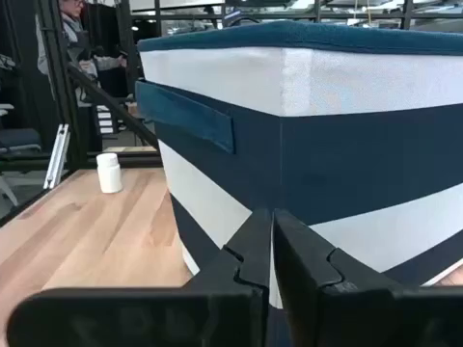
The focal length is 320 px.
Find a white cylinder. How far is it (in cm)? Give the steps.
Position in the image: (108, 167)
Edges: (106, 154), (112, 192)
Size in pixels = sqrt((112 - 106)^2 + (192 - 154)^2) = 38 px
True size ≈ 7.4 cm
Distance = focal length * true size / size in pixels = 320 * 7.4 / 38 = 62.3 cm
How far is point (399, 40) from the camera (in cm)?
14.4
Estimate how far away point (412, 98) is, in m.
0.167
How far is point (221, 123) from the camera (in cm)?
19.2
